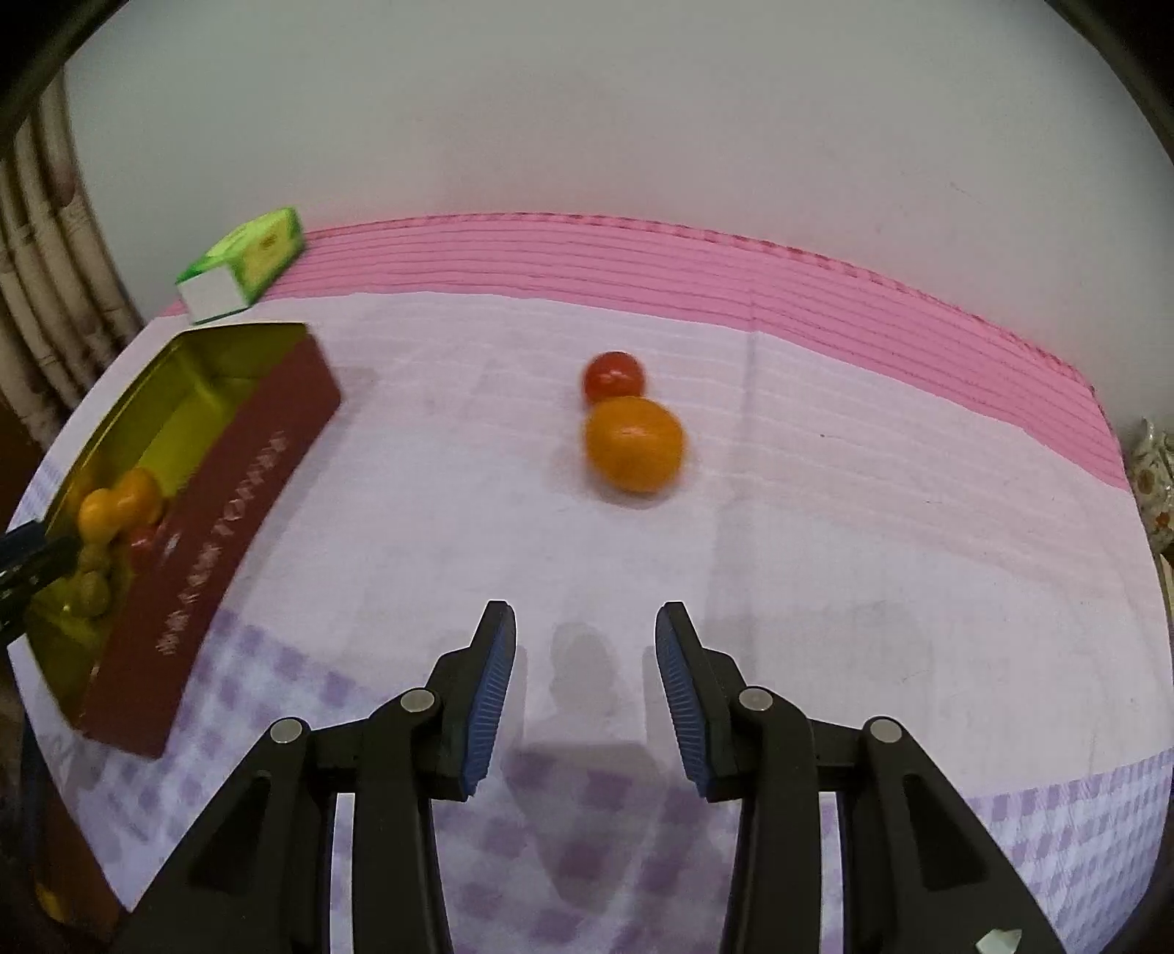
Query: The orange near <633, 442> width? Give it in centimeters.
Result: Around 4.0 cm.
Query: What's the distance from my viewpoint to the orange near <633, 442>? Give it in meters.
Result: Around 0.168 m.
